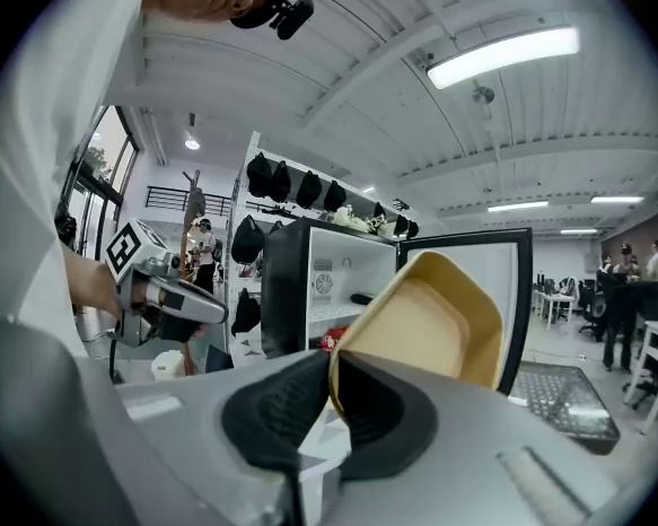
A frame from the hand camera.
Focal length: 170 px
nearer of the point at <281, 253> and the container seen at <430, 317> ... the container seen at <430, 317>
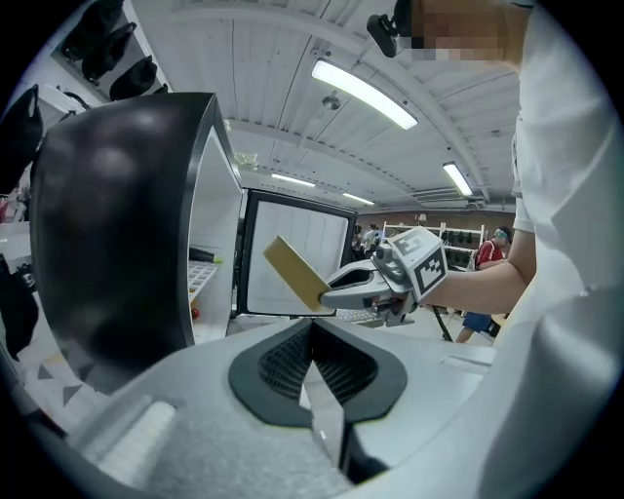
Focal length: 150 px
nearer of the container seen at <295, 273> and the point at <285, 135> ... the container seen at <295, 273>
